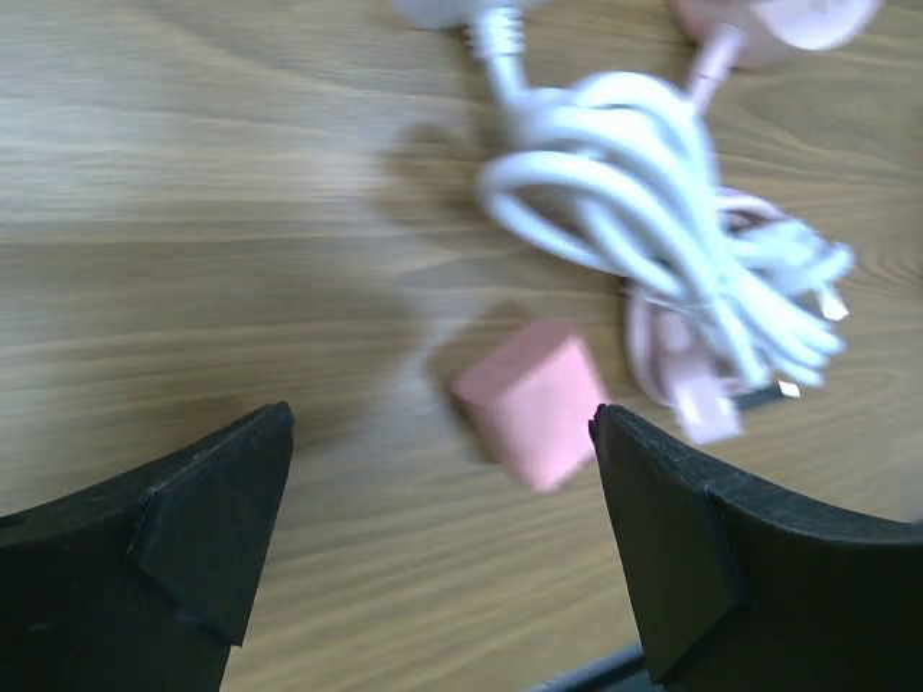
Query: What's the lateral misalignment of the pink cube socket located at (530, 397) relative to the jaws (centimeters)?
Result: right 2.6
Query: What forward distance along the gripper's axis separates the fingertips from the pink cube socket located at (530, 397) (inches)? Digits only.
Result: 0.7
